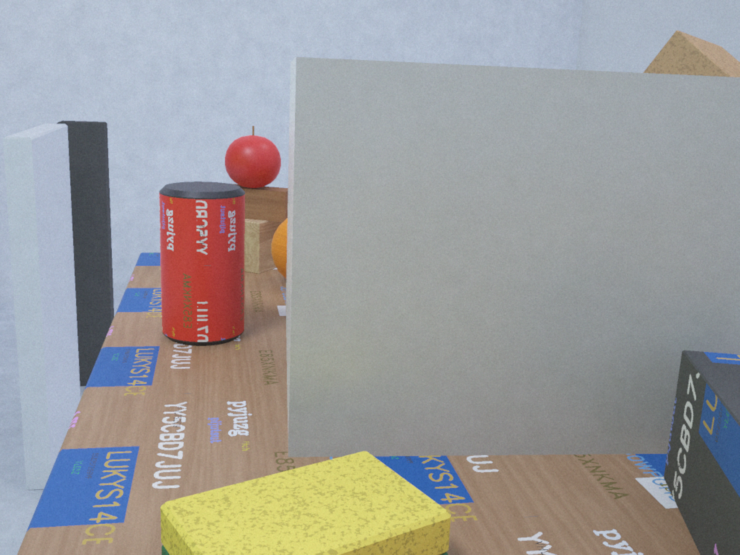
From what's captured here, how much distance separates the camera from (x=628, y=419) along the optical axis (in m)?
0.476

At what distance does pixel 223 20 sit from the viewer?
317.0 centimetres

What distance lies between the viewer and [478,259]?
0.441 metres

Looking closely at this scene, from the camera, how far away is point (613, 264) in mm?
451

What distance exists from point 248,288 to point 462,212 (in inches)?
16.24

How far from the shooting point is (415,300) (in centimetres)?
44.4

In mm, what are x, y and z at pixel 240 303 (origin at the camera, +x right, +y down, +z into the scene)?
(-104, 21, 645)

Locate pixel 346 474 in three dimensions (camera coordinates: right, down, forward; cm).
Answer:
(-1.1, 9.4, 38.7)

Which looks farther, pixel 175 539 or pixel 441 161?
pixel 441 161

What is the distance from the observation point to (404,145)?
1.384ft

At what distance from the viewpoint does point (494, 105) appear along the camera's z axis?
421 millimetres

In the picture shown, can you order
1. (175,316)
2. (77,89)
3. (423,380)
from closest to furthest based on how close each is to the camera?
(423,380) → (175,316) → (77,89)

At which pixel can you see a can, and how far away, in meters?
(202, 261), 0.614 meters

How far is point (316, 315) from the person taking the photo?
0.440 metres

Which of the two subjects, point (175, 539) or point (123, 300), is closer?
point (175, 539)

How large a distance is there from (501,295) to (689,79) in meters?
0.152

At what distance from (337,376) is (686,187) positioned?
0.720 ft

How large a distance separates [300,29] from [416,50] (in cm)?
60.7
